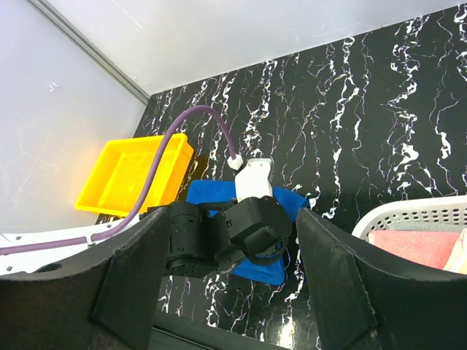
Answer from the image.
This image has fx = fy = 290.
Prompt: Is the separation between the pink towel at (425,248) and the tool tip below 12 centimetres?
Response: No.

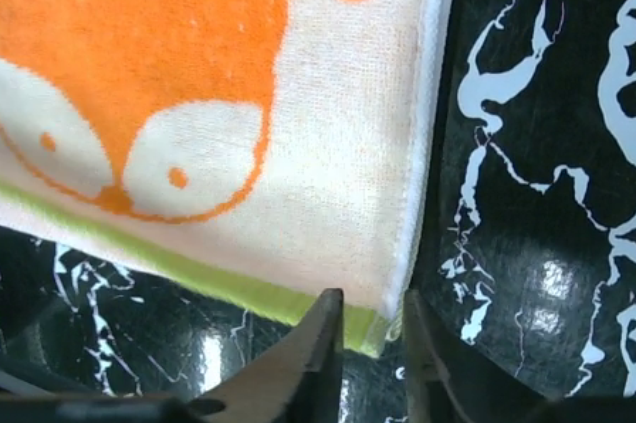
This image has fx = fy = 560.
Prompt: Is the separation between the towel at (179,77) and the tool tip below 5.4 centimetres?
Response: No.

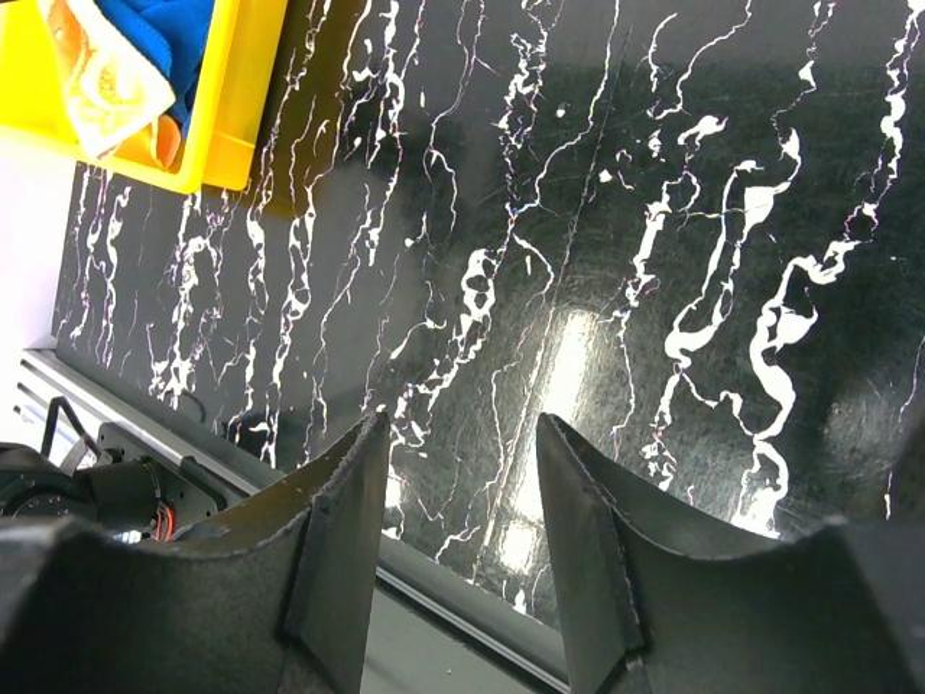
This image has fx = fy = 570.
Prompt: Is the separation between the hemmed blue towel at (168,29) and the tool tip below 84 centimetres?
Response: Yes.

